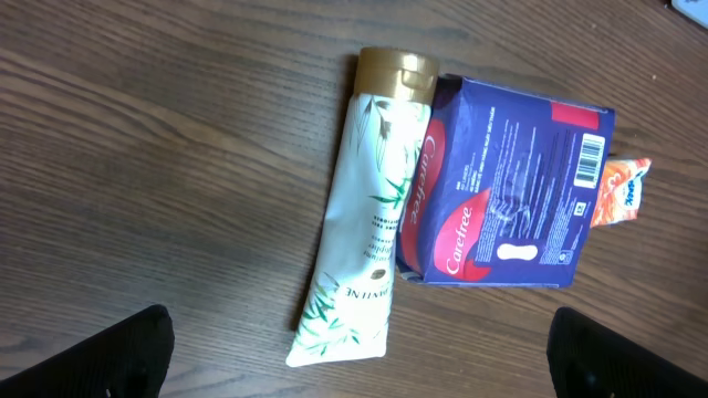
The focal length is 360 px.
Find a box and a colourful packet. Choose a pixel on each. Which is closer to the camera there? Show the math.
Box: pixel (495, 226), depth ≈ 21.3 cm
Colourful packet: pixel (625, 171), depth ≈ 26.4 cm
Depths: 21.3 < 26.4
Closer to the camera: box
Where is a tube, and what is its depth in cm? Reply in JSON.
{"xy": [343, 330], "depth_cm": 23.5}
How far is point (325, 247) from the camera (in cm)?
23.0
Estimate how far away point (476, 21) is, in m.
0.244
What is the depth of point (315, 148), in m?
0.236
